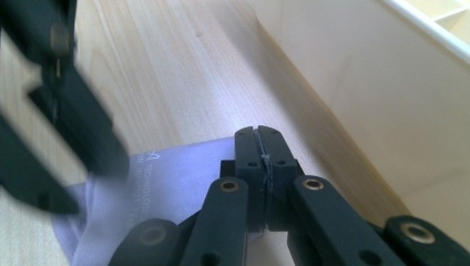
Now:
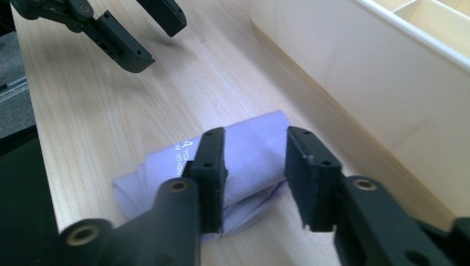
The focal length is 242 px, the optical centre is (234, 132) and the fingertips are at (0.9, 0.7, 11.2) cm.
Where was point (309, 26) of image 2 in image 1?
[318, 29]
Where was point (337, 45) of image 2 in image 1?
[350, 57]
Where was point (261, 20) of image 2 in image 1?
[265, 17]
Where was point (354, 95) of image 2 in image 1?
[363, 121]
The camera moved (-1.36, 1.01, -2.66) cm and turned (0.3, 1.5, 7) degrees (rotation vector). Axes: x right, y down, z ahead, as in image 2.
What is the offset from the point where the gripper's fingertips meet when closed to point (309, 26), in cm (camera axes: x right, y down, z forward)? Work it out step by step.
Same point in image 1: (318, 29)
Lens distortion: small, but the parallax is too slight for a reliable depth
Depth by eye ≈ 14.4 cm
Right of the camera = (x − centre x) × depth / focal length = (309 − 234) × 14.4 / 242 = 4.5 cm
Down from the camera = (y − centre y) × depth / focal length = (26 − 132) × 14.4 / 242 = -6.3 cm
From the fingertips = (right, down, depth) − fingertips = (4.5, -6.3, 14.4) − (0.9, 0.7, 11.2) = (3.6, -7.0, 3.2) cm
Would closing now pinch that exact spot? no
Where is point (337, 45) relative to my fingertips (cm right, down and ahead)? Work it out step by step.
Same point in image 1: (350, 57)
Lens distortion: small
Corrected for the turn = (350, 57) rotated by (-0.3, -1.5, -7) degrees = (332, 46)
Shift in x = 332 − 337 = -5 px, too small to triangulate
Depth by eye ≈ 13.2 cm
Right of the camera = (x − centre x) × depth / focal length = (337 − 234) × 13.2 / 242 = 5.6 cm
Down from the camera = (y − centre y) × depth / focal length = (45 − 132) × 13.2 / 242 = -4.7 cm
From the fingertips = (right, down, depth) − fingertips = (5.6, -4.7, 13.2) − (0.9, 0.7, 11.2) = (4.7, -5.4, 2.0) cm
Would closing now pinch that exact spot? no
